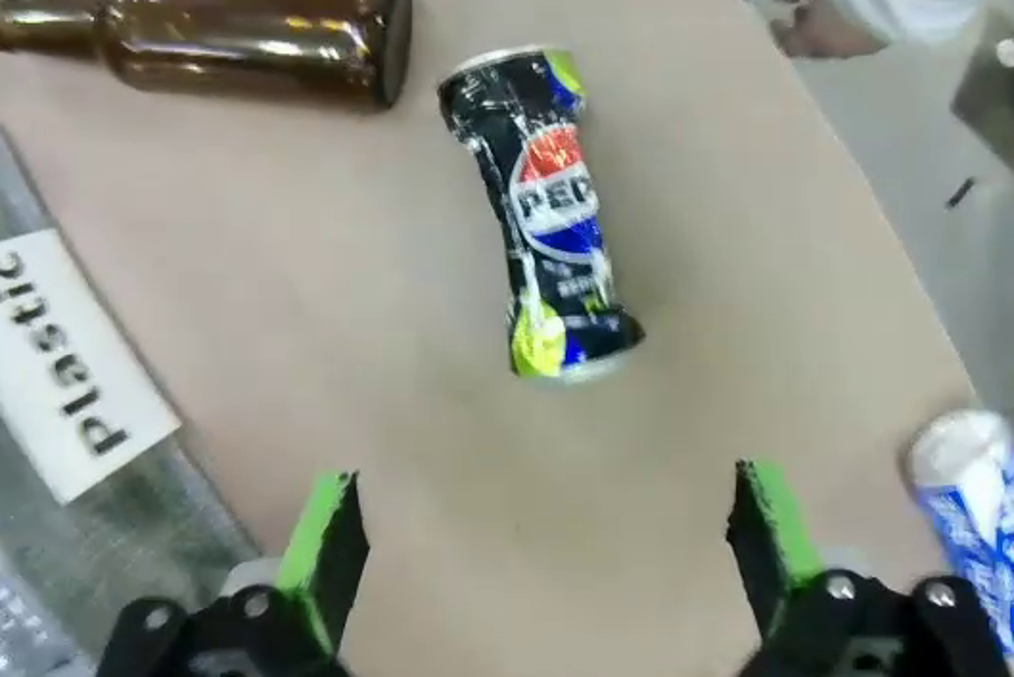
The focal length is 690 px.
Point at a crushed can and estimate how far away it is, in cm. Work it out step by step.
Pixel: (547, 240)
Edge pixels: (498, 52), (588, 375)
Span in pixels = √((588 - 498)² + (375 - 52)²) = 335 px
Actual span ≈ 11.2 cm
Distance from the camera = focal length · actual span / span in pixels = 690 · 11.2 / 335 = 23.1 cm
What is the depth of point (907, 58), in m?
1.140
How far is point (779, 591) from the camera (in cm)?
10.7
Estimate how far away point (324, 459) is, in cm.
27.5
